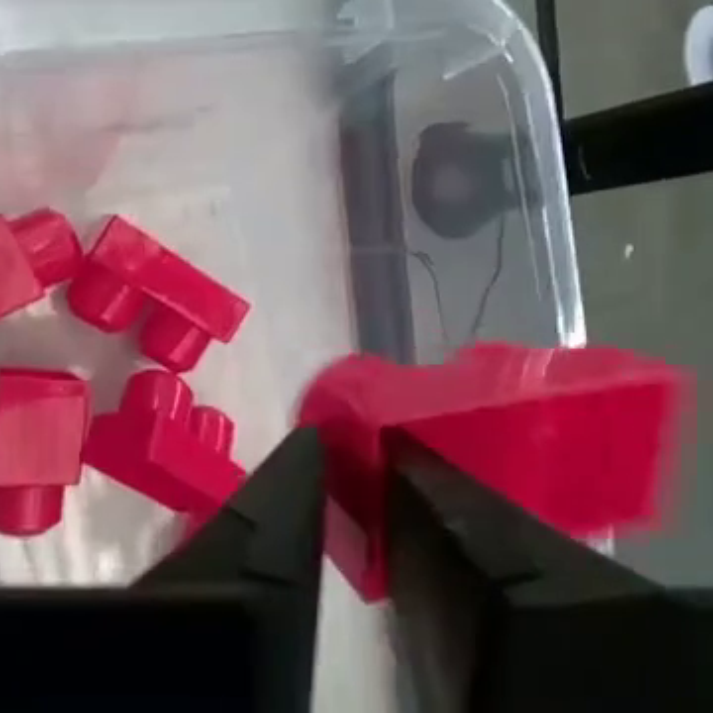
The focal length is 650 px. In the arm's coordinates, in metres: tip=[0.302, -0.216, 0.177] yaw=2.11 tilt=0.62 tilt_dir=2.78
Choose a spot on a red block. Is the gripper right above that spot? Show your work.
Red block: pixel (504, 446)
Where the gripper would land: (120, 412)
Error right in the picture ≈ 0.019 m
Error up in the picture ≈ 0.004 m
Picture right, in the arm's axes = (cos(yaw), sin(yaw)) = (cos(2.11), sin(2.11)) = (-0.513, 0.858)
Picture up, in the arm's axes = (-sin(yaw), cos(yaw)) = (-0.858, -0.513)
Move = error right × picture right + error up × picture up = 0.019 × (-0.513, 0.858) + 0.004 × (-0.858, -0.513) = (-0.013, 0.014) m
New position = tip + move = (0.302, -0.216) + (-0.013, 0.014) = (0.289, -0.202) m
Length of the move = √((-0.013)² + 0.014²) = 0.019 m
Lined up (within 0.02 m)? 0.019 < 0.02, so yes
